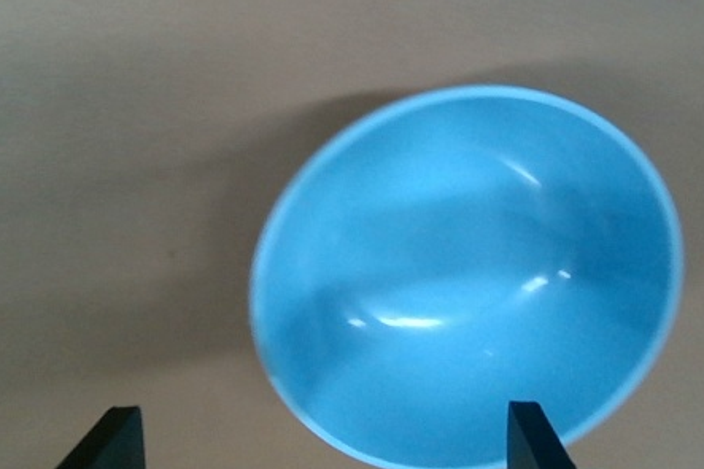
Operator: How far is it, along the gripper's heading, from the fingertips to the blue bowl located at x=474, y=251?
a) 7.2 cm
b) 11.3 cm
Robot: a) 7.2 cm
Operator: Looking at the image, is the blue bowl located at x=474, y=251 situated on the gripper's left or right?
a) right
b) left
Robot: a) right
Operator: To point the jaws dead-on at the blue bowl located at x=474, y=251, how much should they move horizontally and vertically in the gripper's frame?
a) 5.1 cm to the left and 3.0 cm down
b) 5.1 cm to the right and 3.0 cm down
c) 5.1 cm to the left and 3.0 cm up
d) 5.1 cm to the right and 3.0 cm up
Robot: d) 5.1 cm to the right and 3.0 cm up
